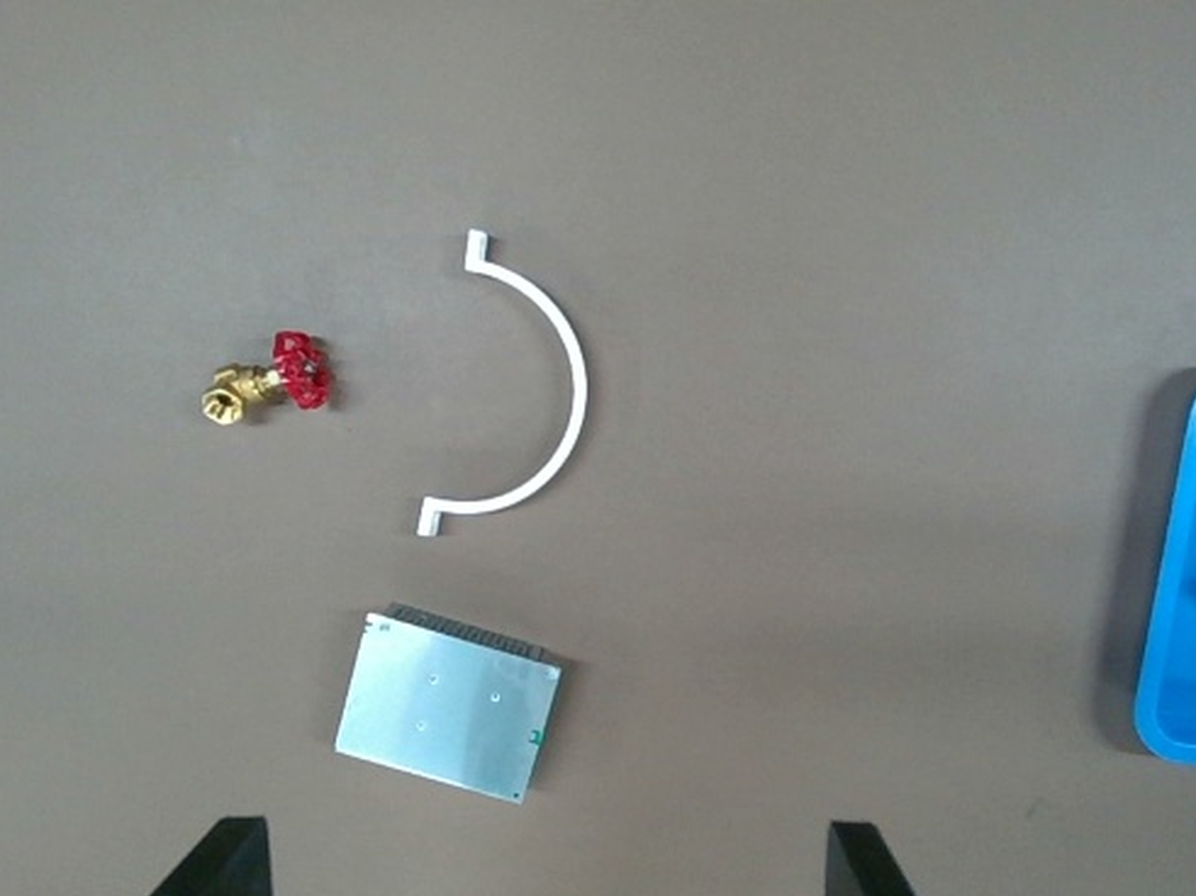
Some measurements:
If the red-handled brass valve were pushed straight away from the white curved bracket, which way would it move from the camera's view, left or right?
left
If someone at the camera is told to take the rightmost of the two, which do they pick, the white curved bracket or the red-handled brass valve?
the white curved bracket
